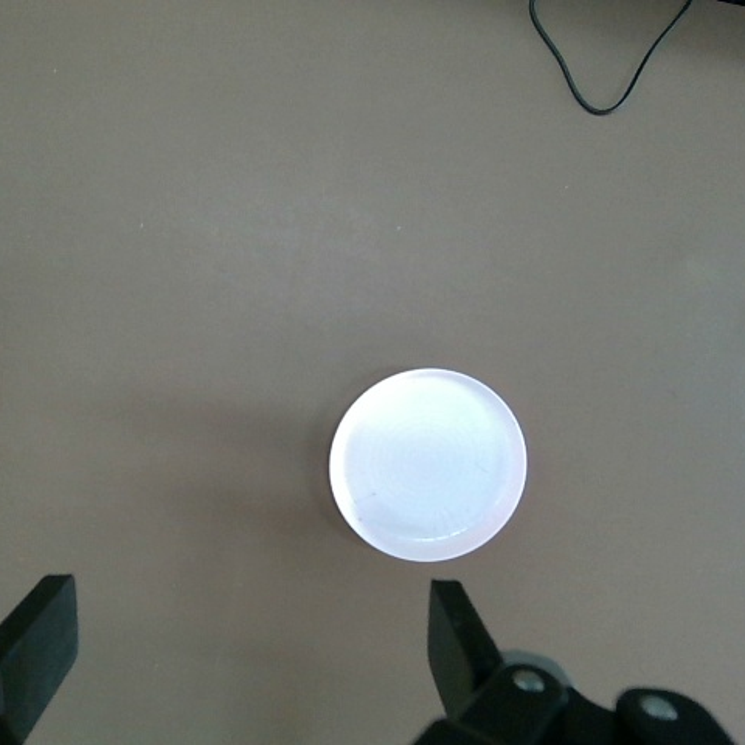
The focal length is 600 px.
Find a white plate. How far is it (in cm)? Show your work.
Position in the image: (427, 457)
Opposite edges: (329, 465), (525, 465)
Apparent size = 525 - 329 = 196 px
Actual size ~ 18.5 cm
Depth = focal length * actual size / apparent size = 600 * 18.5 / 196 = 56.6 cm
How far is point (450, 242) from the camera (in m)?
0.562
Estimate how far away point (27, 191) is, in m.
0.564
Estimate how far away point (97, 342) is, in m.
0.576
